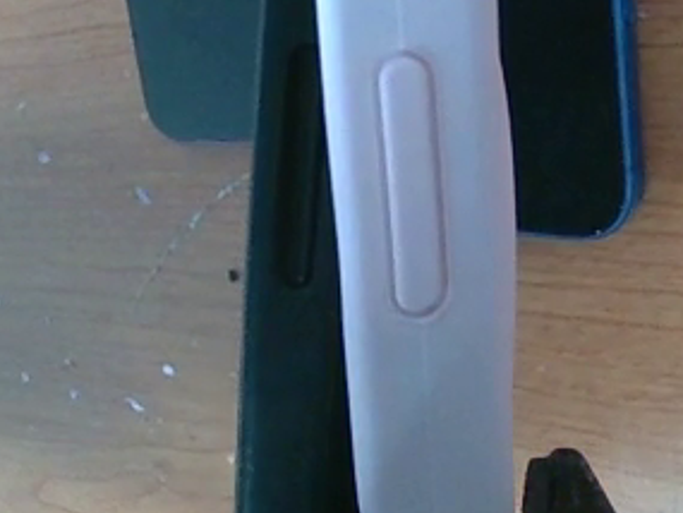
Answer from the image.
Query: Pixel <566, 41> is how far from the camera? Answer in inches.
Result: 6.8
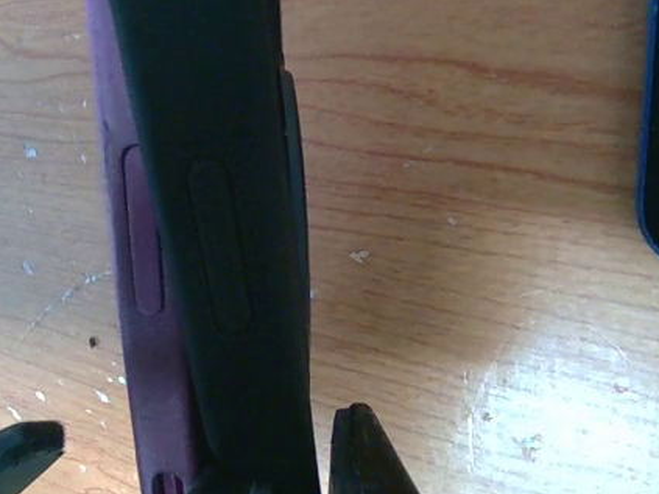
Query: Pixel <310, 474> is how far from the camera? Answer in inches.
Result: 2.7
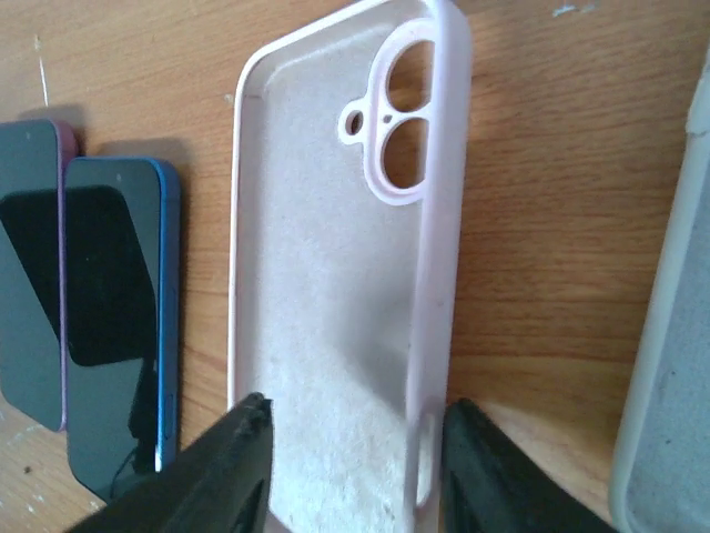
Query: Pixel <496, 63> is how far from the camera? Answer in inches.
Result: 4.0
